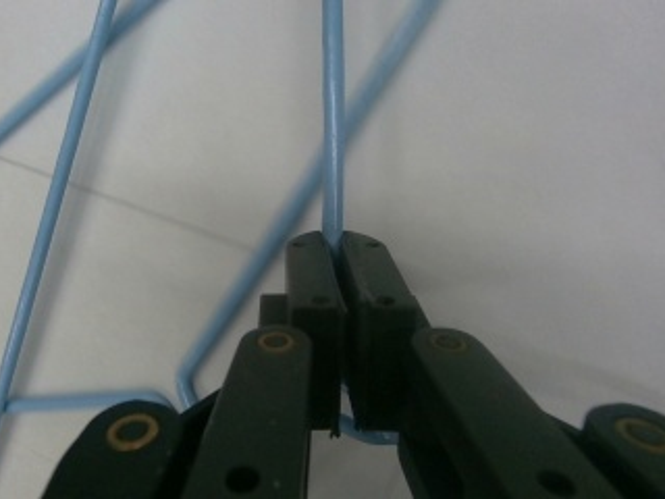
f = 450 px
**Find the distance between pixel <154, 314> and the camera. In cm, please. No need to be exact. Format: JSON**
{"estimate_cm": 13}

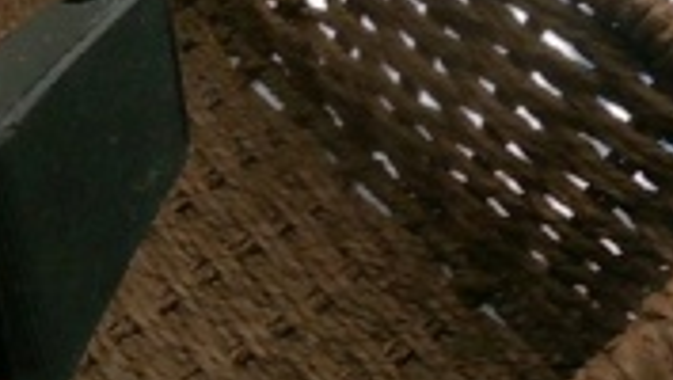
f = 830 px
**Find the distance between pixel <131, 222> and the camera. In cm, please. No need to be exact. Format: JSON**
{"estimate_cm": 9}

